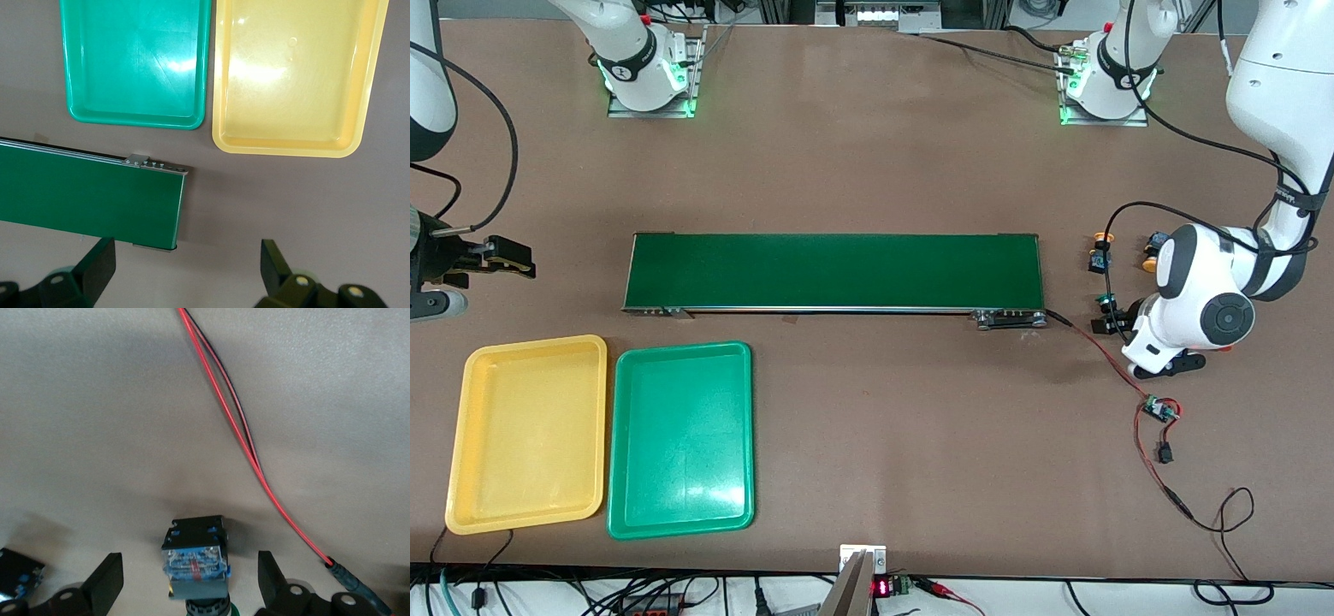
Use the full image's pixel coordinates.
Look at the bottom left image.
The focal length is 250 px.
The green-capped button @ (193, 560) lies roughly 0.027 metres from the fingertips.
